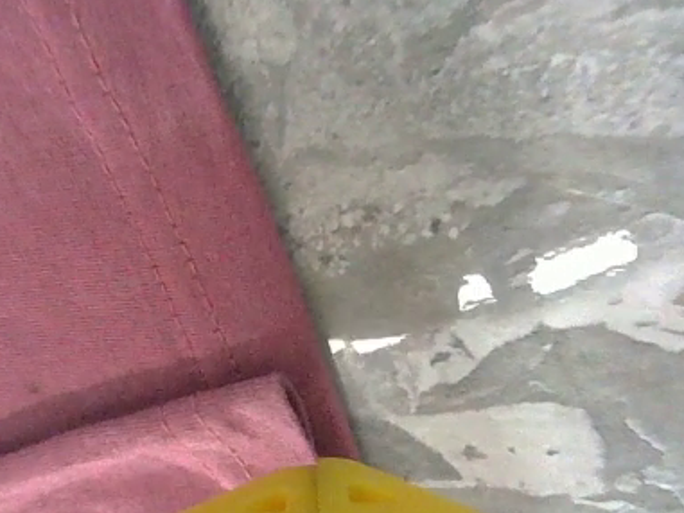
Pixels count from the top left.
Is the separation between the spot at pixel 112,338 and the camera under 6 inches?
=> yes
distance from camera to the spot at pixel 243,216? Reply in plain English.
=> The estimated depth of the spot at pixel 243,216 from the camera is 4.1 inches.
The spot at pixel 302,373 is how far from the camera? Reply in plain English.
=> The spot at pixel 302,373 sits 4.5 inches from the camera.
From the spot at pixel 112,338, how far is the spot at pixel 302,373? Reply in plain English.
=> The spot at pixel 112,338 and the spot at pixel 302,373 are 1.2 inches apart.
